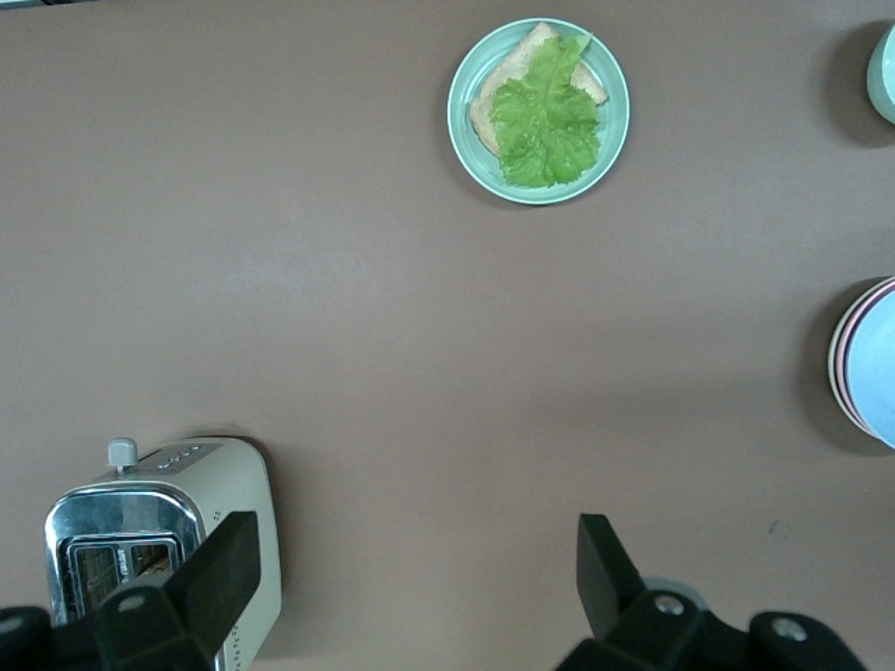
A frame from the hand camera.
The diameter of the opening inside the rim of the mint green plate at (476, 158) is 186 millimeters.
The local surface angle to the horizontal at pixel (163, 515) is 4 degrees.
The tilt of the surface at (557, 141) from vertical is 77 degrees.
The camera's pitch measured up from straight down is 5 degrees.
